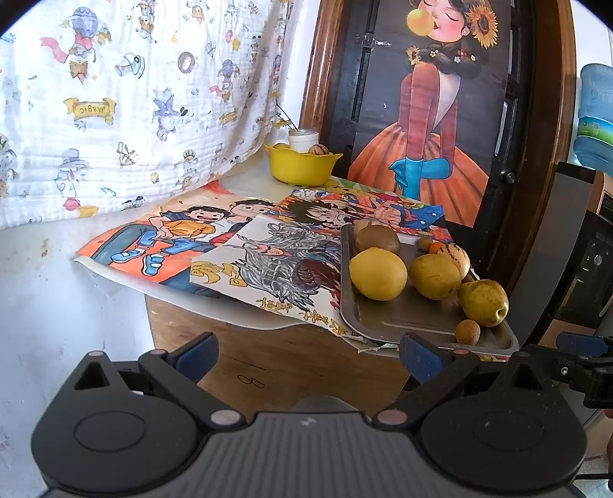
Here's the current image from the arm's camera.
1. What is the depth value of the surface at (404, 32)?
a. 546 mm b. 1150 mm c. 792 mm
c.
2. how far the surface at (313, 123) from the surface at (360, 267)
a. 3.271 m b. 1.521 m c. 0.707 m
c.
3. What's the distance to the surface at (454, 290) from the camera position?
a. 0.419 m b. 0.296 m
b.
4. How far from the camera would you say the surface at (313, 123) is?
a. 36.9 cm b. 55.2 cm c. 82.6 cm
c.
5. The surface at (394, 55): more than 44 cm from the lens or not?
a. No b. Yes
b.
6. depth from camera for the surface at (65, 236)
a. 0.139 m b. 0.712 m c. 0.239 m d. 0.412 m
c.
